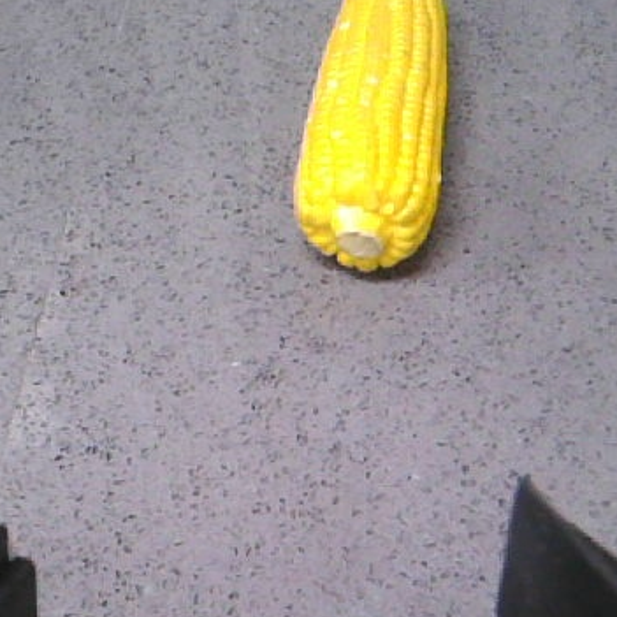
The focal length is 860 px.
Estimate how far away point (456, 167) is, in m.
0.353
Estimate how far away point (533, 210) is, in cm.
33.9
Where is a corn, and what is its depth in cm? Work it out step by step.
Pixel: (366, 180)
Edges: (313, 91), (441, 116)
Size in pixels = √((441 − 313)² + (116 − 91)²) = 130 px
Physical size ≈ 4.8 cm
Distance from the camera = focal length × physical size ÷ size in pixels = 860 × 4.8 ÷ 130 = 31.8 cm
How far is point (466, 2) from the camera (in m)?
0.410
